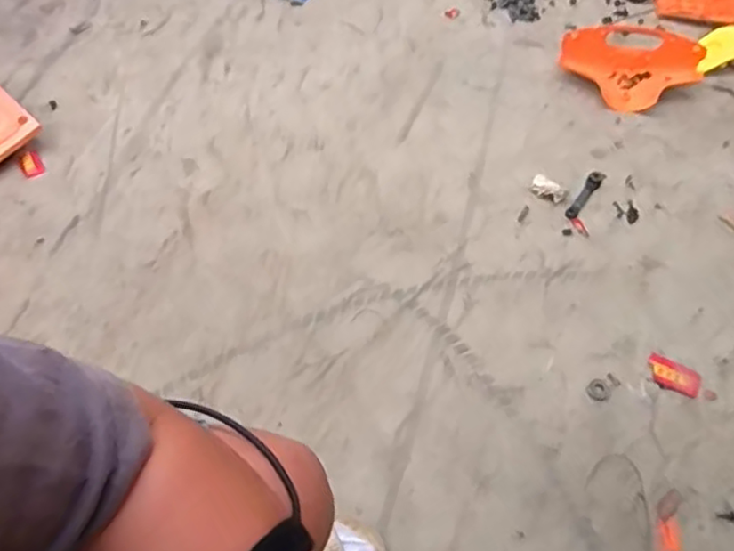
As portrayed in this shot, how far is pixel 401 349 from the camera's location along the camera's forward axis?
1.059 meters

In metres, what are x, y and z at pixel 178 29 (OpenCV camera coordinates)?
(-0.456, -0.591, 1.564)

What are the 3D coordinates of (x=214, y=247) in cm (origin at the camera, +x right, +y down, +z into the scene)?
(-27.9, -5.2, 116.7)

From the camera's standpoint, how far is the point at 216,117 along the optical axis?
1392mm

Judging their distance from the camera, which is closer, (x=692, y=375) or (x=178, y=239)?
(x=692, y=375)

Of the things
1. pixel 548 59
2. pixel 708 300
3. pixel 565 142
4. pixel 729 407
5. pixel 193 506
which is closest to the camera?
pixel 193 506

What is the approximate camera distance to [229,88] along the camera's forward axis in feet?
4.741

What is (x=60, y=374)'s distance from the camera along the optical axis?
11.64 inches

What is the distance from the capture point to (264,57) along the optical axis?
150.8 centimetres

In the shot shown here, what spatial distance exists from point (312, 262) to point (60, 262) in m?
0.454

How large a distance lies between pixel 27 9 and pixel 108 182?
683 millimetres

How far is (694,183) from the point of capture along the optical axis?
1304mm

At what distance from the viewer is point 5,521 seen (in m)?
0.242

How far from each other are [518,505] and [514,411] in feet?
0.478

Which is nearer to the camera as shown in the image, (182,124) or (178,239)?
(178,239)

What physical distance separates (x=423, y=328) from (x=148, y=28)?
40.78 inches

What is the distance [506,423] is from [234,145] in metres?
0.786

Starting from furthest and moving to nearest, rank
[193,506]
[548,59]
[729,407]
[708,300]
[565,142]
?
[548,59], [565,142], [708,300], [729,407], [193,506]

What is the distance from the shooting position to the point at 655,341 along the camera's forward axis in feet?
3.540

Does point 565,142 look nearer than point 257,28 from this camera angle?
Yes

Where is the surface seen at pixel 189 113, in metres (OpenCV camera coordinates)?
(-0.385, -0.350, 1.396)

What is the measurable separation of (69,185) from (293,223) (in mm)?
442

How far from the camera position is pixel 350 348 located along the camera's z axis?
41.72 inches
